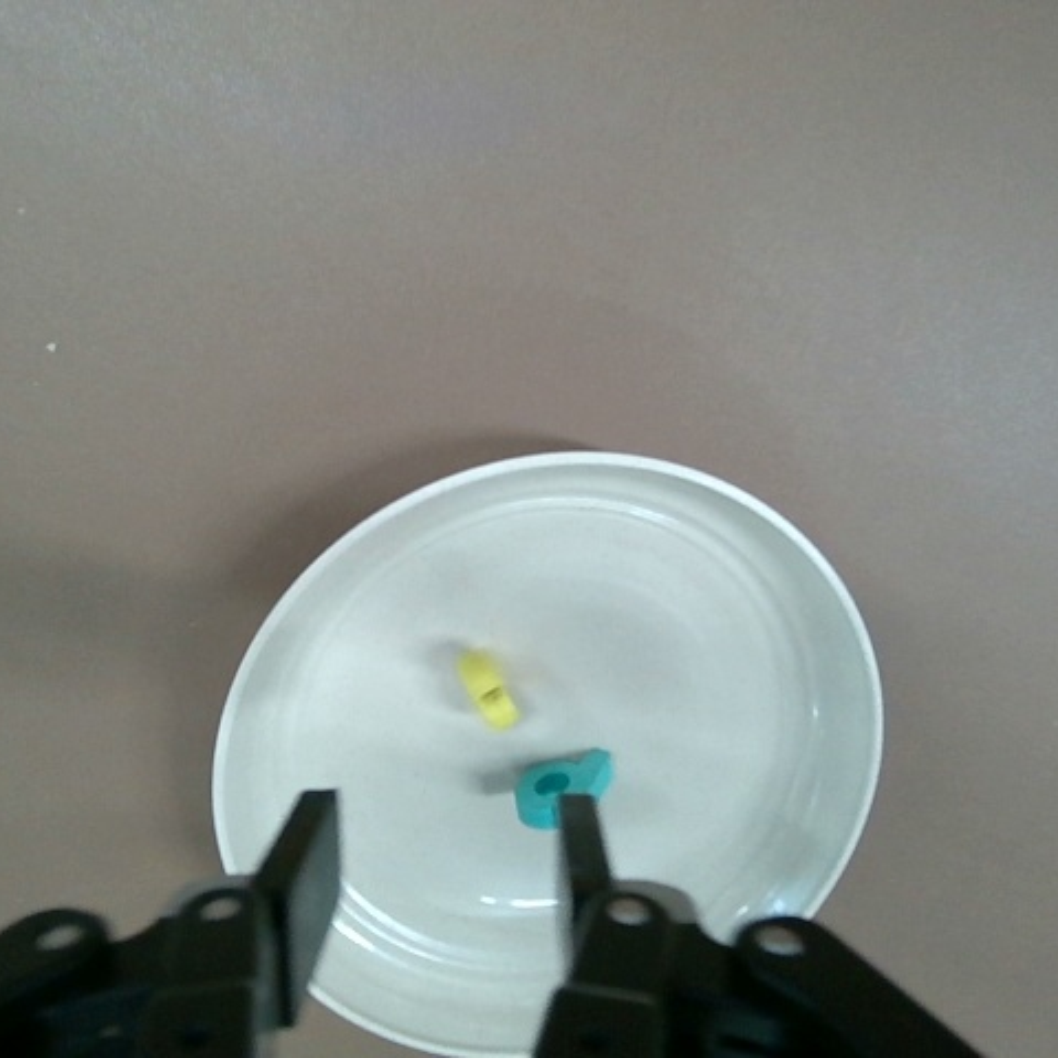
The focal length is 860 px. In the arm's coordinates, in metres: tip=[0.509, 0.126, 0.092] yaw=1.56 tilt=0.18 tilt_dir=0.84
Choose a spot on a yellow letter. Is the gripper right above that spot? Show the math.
Yellow letter: at (488, 686)
Where the gripper would land: (424, 660)
Offset right in the picture: about 0.019 m
Offset up in the picture: about -0.009 m
Picture right, in the arm's axes = (cos(yaw), sin(yaw)) = (cos(1.56), sin(1.56)) = (0.011, 1.000)
Picture up, in the arm's axes = (-sin(yaw), cos(yaw)) = (-1.000, 0.011)
Move = offset right * picture right + offset up * picture up = 0.019 * (0.011, 1.000) + (-0.009) * (-1.000, 0.011) = (0.009, 0.019) m
New position = tip + move = (0.509, 0.126) + (0.009, 0.019) = (0.518, 0.145) m
Length of the move = sqrt(0.009^2 + 0.019^2) = 0.021 m
Lined up (within 0.02 m)? 0.021 >= 0.02, so no
